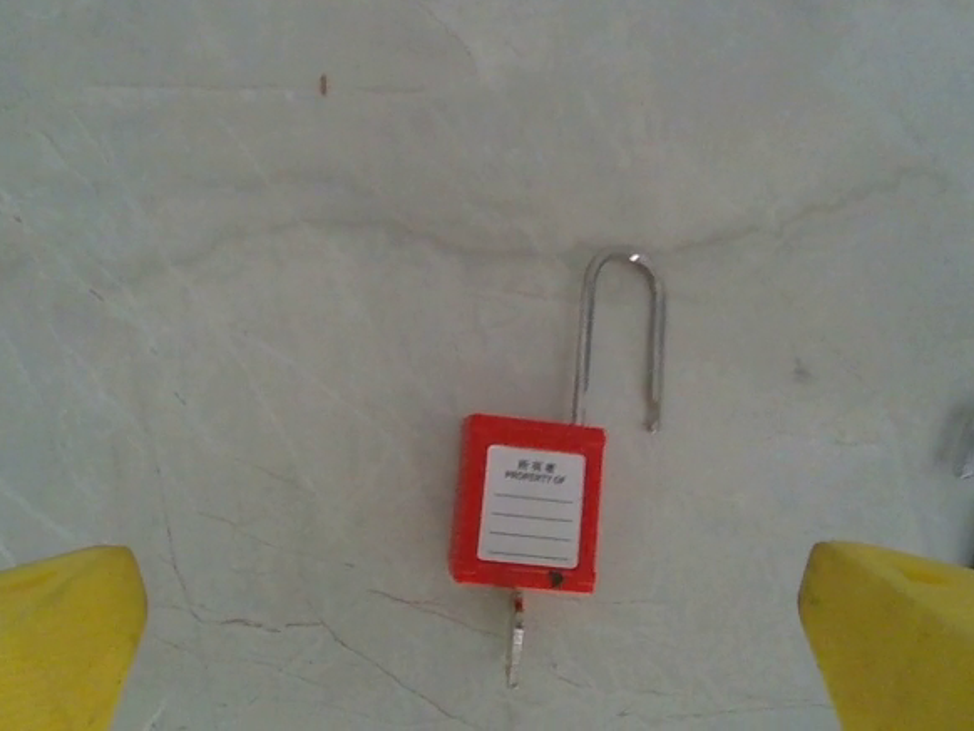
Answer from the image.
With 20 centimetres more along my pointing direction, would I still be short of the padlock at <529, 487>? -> No.
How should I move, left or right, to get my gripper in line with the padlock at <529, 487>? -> Right.
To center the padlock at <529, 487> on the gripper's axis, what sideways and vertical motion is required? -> Right 1.7 centimetres; down 4.4 centimetres.
